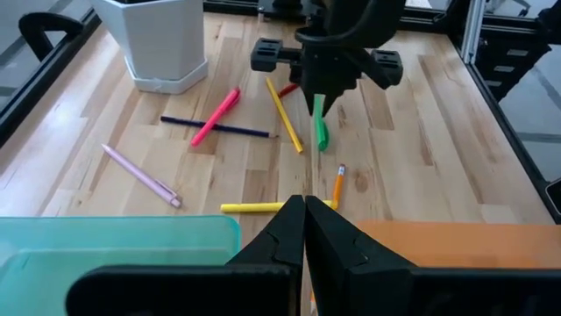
<question>Suppose a bug flipped the camera feed horizontally. Would the dark pencil at (170, 119) then show up to the right or left of the yellow-orange pencil at (342, 166)?</question>
<answer>right</answer>
<question>Suppose you trimmed away the right half of the picture. Would most of the dark pencil at (170, 119) remain?</question>
<answer>yes</answer>
<question>If the two vertical halves of the frame changed places, would the pale pink pen at (160, 189) be found to the right of the centre line?</question>
<answer>yes</answer>
<question>If the photo were rotated 90 degrees clockwise, would the yellow-orange pencil at (342, 166) appear below or above the pale pink pen at (160, 189)?</question>
<answer>below</answer>
